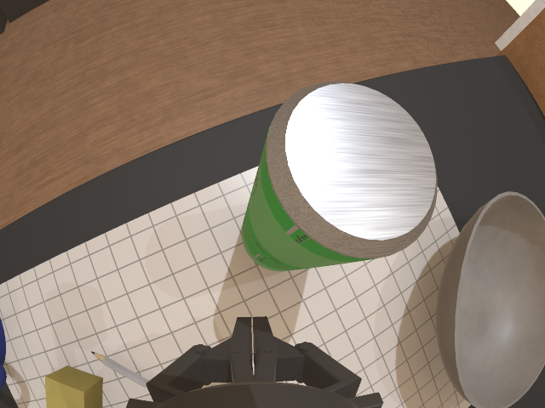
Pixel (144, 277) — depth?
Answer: The depth is 17.3 centimetres.
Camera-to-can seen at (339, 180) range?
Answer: Around 6.5 centimetres.
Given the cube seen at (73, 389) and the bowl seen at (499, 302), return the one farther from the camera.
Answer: The bowl sits farther back.
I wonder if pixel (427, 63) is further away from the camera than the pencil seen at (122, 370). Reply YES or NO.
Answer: YES
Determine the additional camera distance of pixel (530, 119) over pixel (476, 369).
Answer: Approximately 13.5 centimetres.
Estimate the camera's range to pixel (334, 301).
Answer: It's 19.0 centimetres away.
